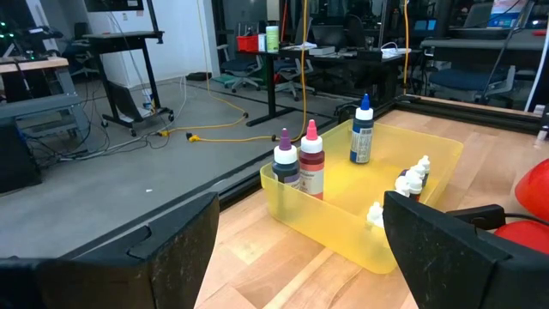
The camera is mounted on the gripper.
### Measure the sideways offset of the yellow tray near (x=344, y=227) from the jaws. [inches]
right 2.4

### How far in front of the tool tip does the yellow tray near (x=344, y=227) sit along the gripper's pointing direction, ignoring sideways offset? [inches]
6.0

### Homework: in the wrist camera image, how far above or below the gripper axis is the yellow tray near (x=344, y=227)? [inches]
down 4.5

